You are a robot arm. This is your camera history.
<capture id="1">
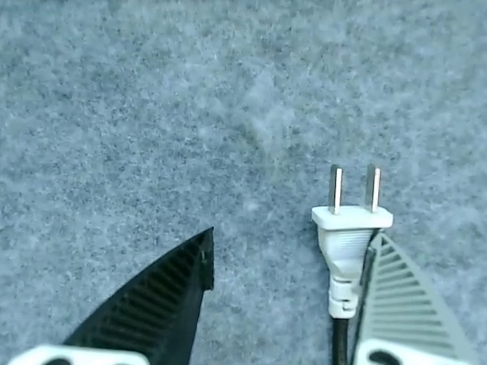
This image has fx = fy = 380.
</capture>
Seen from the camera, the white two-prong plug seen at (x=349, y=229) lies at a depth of twelve centimetres.
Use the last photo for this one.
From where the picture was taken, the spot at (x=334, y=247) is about twelve centimetres away.
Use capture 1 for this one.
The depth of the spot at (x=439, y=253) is twelve centimetres.
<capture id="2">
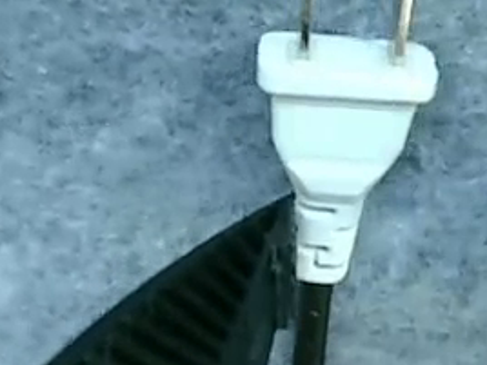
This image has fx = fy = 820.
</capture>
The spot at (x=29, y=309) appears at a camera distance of fourteen centimetres.
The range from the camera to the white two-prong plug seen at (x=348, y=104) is eleven centimetres.
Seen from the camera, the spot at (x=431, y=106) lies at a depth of twelve centimetres.
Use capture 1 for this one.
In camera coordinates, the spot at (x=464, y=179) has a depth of twelve centimetres.
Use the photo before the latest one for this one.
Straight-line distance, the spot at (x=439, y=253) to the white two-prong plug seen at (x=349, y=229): three centimetres.
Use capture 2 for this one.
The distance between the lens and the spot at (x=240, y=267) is eleven centimetres.
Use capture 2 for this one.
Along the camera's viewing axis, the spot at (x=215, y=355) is ten centimetres out.
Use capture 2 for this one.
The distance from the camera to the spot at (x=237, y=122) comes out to twelve centimetres.
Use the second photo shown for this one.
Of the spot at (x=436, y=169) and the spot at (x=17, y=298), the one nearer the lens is the spot at (x=436, y=169).
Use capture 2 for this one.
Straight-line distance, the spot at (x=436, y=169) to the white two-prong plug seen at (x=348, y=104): two centimetres.
